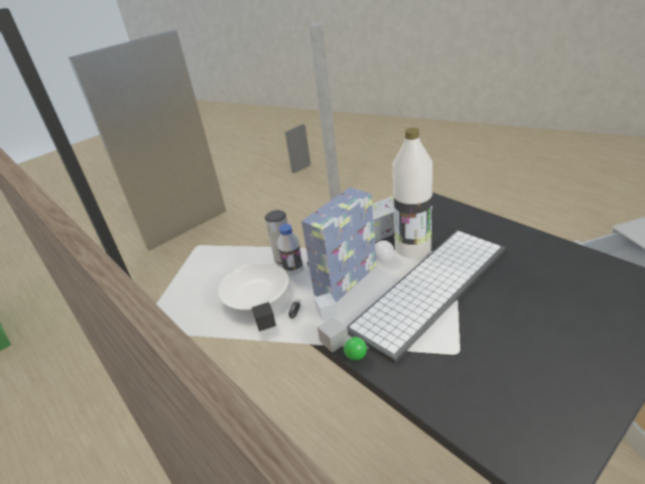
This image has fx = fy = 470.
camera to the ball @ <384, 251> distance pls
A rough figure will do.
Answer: 111cm.
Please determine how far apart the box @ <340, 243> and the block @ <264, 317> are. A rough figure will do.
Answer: 22cm.
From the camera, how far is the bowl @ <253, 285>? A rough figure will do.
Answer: 112cm.
